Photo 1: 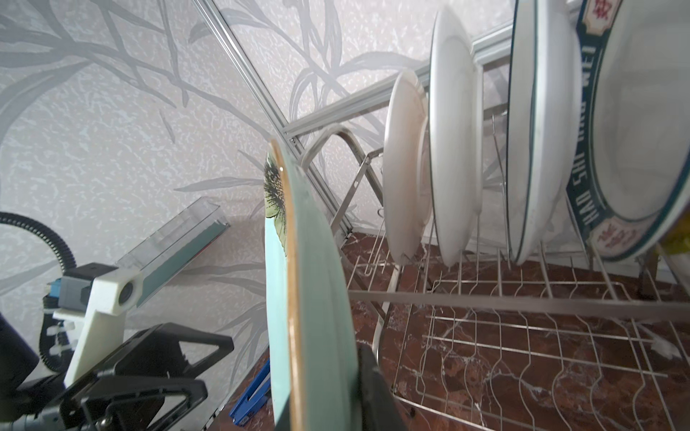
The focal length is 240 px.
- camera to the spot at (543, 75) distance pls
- 10.7cm.
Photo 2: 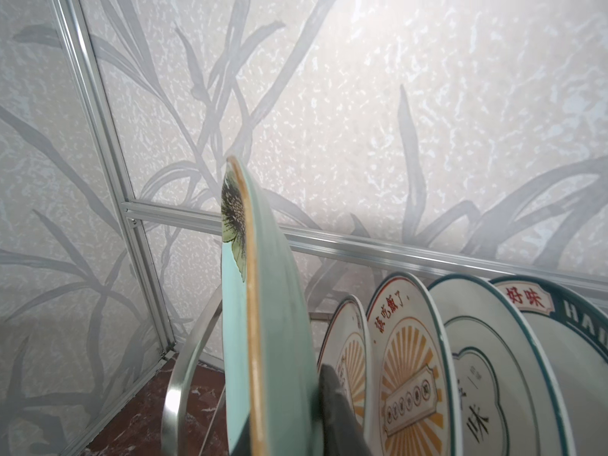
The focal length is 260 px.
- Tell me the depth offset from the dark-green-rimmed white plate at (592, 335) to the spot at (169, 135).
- 31.3cm.
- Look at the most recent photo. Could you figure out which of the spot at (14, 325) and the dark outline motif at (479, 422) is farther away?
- The spot at (14, 325).
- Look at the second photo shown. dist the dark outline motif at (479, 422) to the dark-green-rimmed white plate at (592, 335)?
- 9.3cm.
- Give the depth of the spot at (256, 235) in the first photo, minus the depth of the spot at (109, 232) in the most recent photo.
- 17.3cm.
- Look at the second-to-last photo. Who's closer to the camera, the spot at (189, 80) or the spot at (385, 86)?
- The spot at (385, 86).
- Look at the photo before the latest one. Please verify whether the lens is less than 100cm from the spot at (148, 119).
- Yes.
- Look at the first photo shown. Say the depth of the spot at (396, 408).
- 6.4cm.
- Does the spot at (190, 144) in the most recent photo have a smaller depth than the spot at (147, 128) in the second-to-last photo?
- Yes.
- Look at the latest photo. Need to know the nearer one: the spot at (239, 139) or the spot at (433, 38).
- The spot at (433, 38).
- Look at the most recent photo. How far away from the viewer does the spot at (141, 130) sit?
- 50.4cm.
